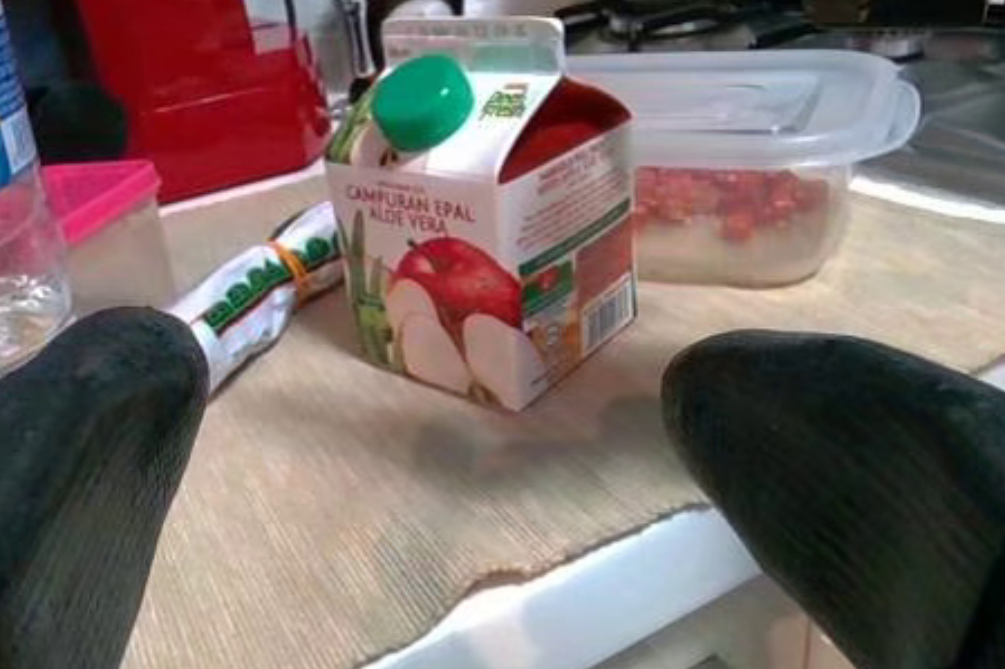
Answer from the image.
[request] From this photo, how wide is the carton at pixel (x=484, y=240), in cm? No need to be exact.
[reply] 9 centimetres
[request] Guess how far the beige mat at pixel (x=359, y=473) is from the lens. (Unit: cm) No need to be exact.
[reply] 25 centimetres
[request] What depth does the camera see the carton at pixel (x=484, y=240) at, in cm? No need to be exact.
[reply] 25 centimetres
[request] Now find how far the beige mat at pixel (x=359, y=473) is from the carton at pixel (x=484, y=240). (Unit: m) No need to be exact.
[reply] 0.07 metres
